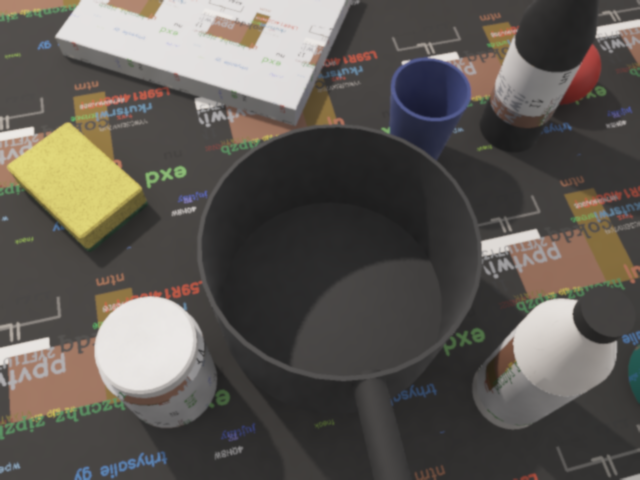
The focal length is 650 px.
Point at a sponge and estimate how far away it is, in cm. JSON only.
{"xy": [78, 186], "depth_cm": 56.5}
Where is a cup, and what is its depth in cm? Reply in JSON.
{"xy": [428, 99], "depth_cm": 59.4}
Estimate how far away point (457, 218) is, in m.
0.492
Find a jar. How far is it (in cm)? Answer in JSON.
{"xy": [156, 362], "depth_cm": 41.9}
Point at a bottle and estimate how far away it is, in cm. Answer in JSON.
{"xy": [552, 357], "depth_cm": 39.0}
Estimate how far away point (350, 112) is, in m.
0.648
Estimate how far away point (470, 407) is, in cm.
52.0
